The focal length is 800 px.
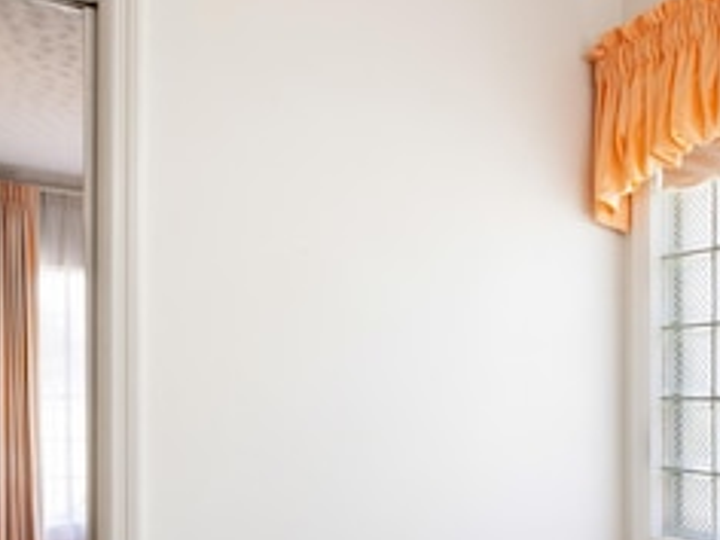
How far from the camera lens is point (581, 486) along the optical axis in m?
2.04

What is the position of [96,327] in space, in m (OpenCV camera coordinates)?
(-0.46, 0.13, 1.69)

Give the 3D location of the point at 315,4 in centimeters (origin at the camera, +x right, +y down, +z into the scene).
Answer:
(-6, -55, 192)

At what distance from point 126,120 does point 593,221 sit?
1133 mm

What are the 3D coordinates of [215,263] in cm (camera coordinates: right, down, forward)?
(-26, 0, 176)

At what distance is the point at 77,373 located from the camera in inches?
231

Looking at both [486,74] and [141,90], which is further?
[486,74]

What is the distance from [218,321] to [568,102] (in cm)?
109

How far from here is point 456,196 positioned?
6.56 feet

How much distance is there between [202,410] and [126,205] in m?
0.41

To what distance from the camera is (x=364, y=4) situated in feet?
6.46

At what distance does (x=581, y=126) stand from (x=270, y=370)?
106 cm

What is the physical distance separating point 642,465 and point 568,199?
0.75 meters

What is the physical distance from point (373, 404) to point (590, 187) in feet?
2.79

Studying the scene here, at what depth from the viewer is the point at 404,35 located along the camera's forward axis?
2.00 m

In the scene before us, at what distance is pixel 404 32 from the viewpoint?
78.8 inches

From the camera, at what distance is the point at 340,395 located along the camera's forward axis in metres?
1.83

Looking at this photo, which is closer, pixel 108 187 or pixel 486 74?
pixel 108 187

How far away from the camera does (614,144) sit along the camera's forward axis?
2054 millimetres

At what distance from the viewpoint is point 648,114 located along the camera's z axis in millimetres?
1950
